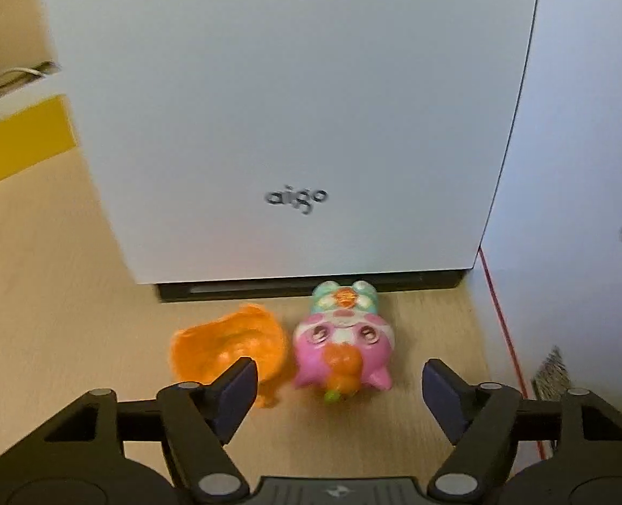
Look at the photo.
Query: What's the camera-distance offset of point (27,79) beyond point (44,183)? No need to be exact.
Result: Around 7 cm, I think.
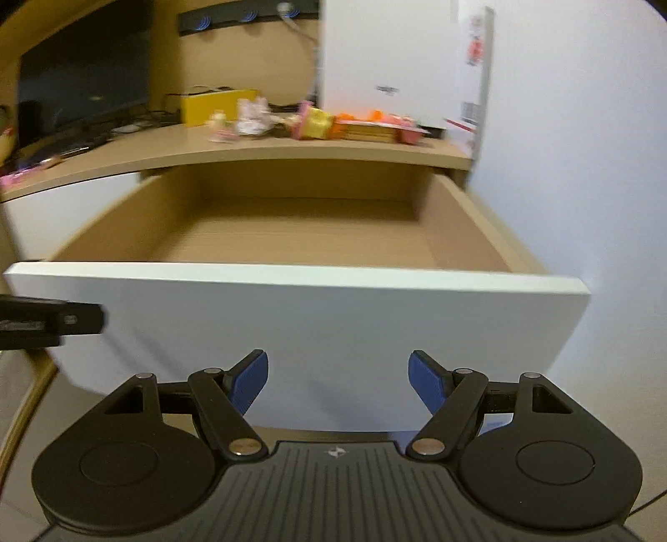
Query: What's the camera-distance offset of point (131,96) beyond point (595,227)? No need to be exact.
Result: Around 46 cm, I think.
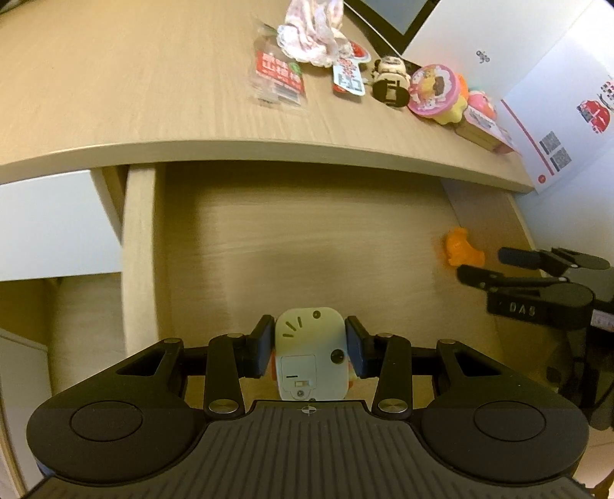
Query: What's the camera-distance offset of point (525,122) beyond point (444,475)? No need to be exact.
Result: Around 23 cm, I think.
